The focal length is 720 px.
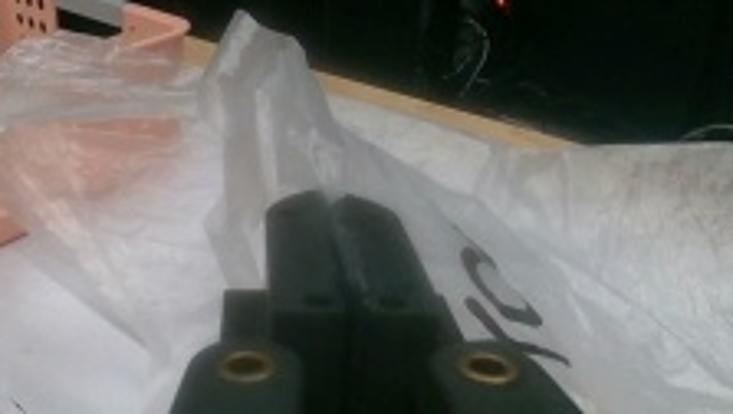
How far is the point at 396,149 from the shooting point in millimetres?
441

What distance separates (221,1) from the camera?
5.018 ft

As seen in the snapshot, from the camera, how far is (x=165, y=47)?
371 millimetres

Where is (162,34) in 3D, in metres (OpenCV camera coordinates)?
(-0.113, -0.095, 0.386)

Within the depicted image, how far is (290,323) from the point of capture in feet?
0.254

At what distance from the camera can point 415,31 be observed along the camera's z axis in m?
1.842

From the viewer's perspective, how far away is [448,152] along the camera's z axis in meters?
0.437

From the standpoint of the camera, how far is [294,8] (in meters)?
1.571

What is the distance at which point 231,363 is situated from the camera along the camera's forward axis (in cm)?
7.0

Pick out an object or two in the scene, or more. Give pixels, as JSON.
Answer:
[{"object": "crumpled clear plastic bag", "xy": [116, 152]}]
